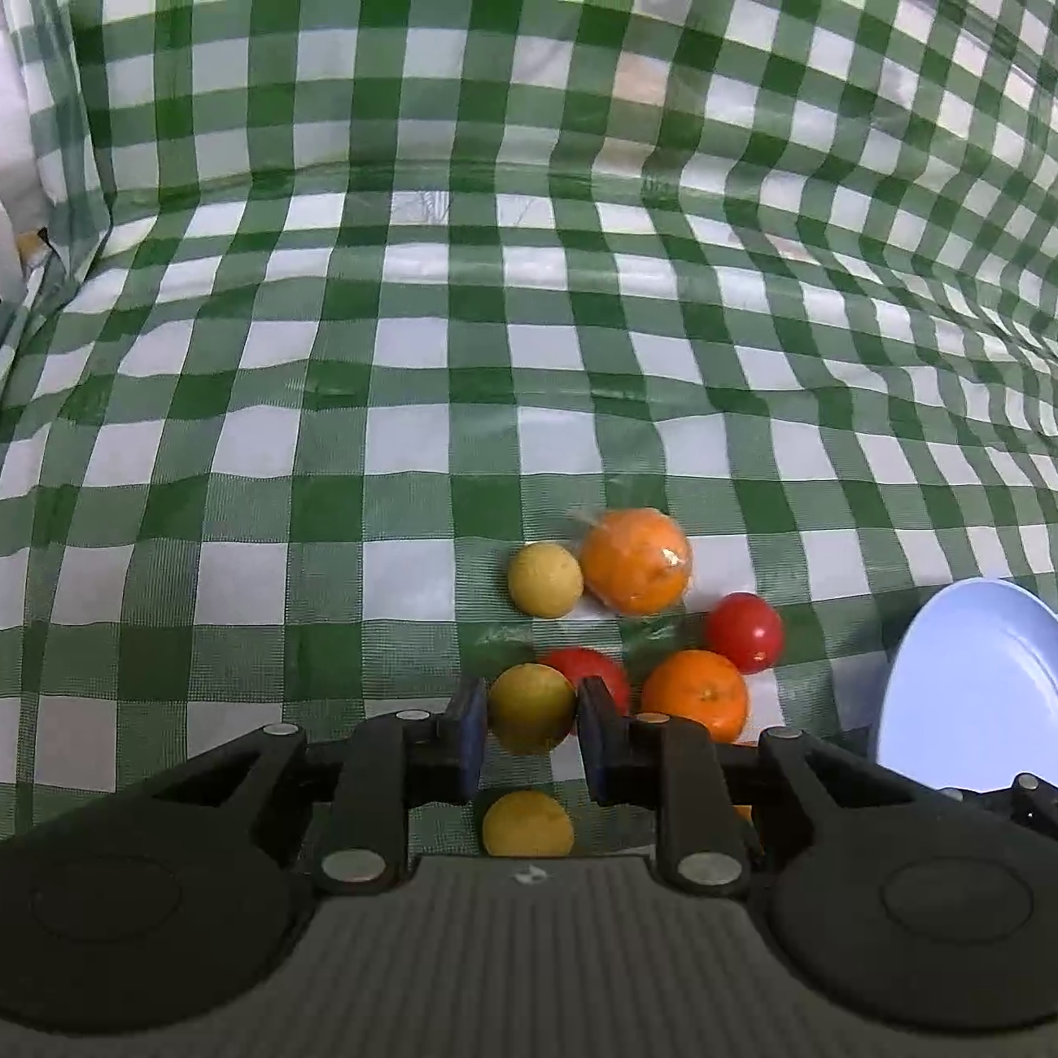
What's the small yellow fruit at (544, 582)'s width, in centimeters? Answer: 2.6 cm
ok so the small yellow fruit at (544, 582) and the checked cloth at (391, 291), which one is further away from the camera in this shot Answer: The checked cloth
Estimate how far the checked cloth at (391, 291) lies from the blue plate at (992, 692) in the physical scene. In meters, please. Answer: 0.357 m
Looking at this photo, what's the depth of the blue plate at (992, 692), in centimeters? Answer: 22.8 cm
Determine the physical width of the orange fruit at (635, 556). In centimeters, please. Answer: 3.8 cm
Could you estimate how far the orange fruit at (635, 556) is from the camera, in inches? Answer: 7.9 in
